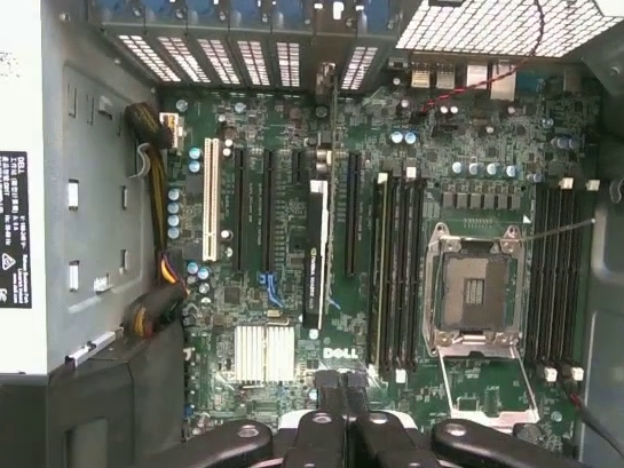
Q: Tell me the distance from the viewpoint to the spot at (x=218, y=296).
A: Roughly 33.3 centimetres.
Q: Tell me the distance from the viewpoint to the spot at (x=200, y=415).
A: Roughly 33.6 centimetres.
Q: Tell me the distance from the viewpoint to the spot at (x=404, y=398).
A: Roughly 34.0 centimetres.
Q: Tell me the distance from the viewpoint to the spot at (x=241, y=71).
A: Roughly 28.5 centimetres.
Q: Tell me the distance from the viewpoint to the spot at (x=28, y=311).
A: Roughly 18.7 centimetres.
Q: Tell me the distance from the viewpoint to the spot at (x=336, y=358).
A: Roughly 33.8 centimetres.
